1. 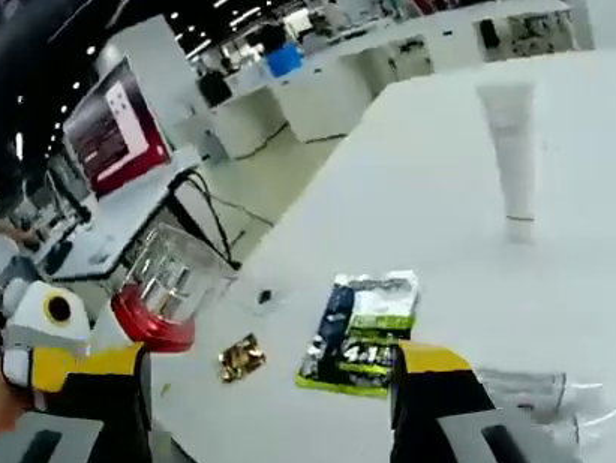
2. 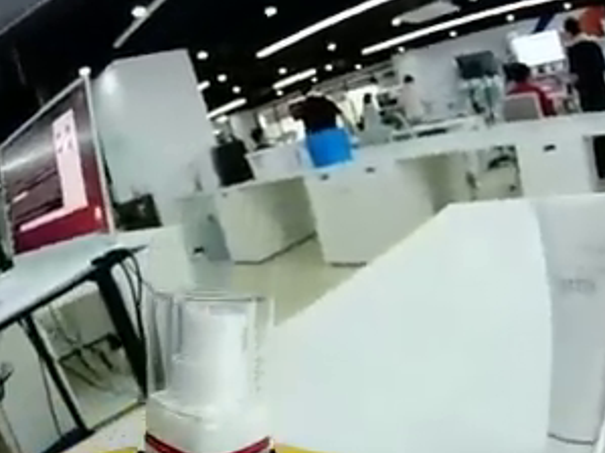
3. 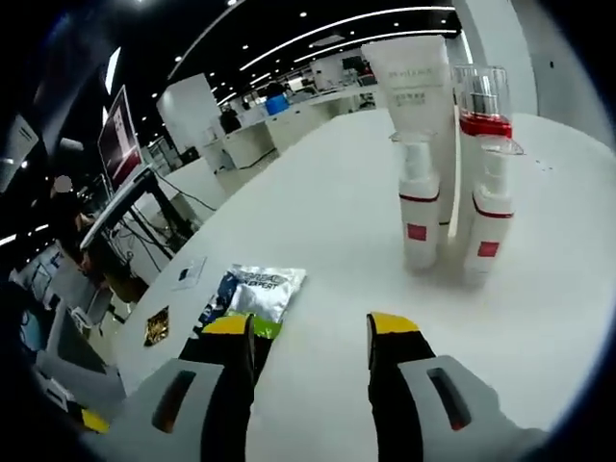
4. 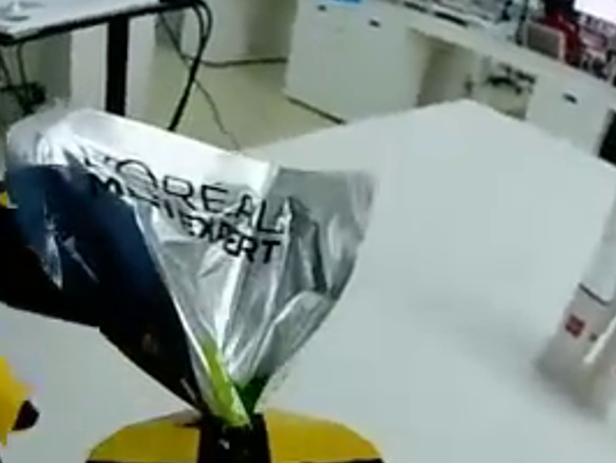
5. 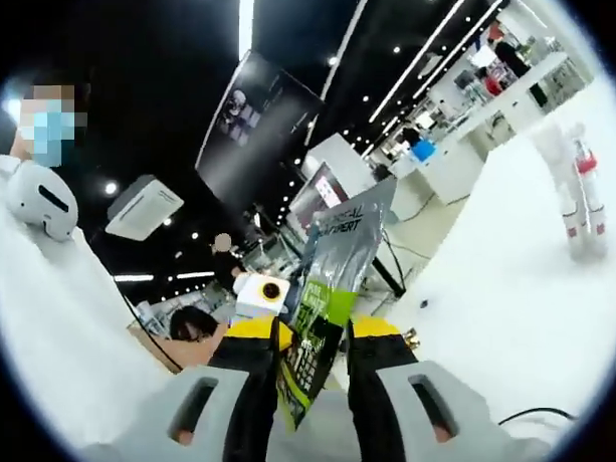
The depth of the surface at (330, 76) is 275.9 centimeters.
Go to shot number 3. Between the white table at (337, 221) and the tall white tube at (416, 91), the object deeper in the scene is the white table.
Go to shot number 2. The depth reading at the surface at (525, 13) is 479.7 centimeters.
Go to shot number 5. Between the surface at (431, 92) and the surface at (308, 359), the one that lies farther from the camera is the surface at (431, 92).
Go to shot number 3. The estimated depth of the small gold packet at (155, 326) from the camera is 21.8 centimeters.
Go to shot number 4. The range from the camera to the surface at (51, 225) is 10.1 centimeters.
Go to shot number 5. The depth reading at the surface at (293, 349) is 12.8 centimeters.
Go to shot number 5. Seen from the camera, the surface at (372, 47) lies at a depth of 257.5 centimeters.
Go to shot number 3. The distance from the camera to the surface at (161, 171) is 416.4 centimeters.
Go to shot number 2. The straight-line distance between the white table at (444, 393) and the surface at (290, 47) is 551.9 centimeters.
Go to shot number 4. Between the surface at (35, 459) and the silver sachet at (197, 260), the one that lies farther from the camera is the surface at (35, 459).
